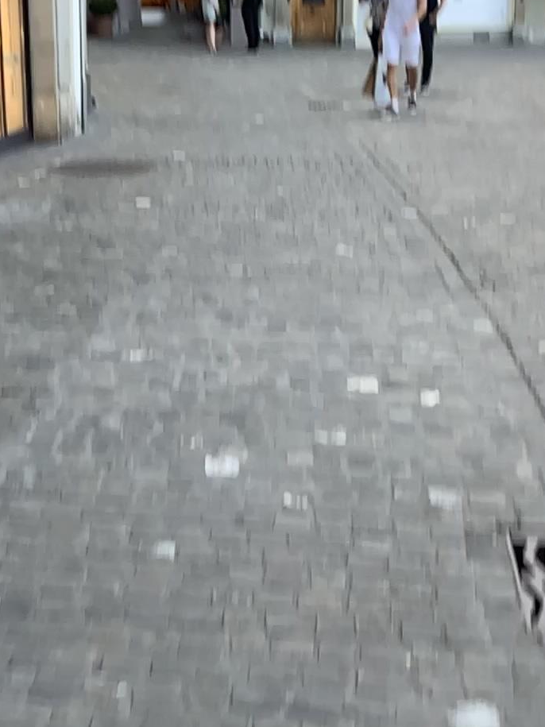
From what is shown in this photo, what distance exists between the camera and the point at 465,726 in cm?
240

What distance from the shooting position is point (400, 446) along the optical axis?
384cm

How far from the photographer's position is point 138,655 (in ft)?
8.54

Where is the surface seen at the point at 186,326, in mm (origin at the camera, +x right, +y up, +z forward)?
(-335, 142, 4899)

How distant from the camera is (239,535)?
3.19m

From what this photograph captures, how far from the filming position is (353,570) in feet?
9.94

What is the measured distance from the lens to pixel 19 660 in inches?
101

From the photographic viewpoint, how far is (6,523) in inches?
126

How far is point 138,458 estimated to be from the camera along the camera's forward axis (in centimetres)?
366

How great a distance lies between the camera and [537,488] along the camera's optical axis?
140 inches
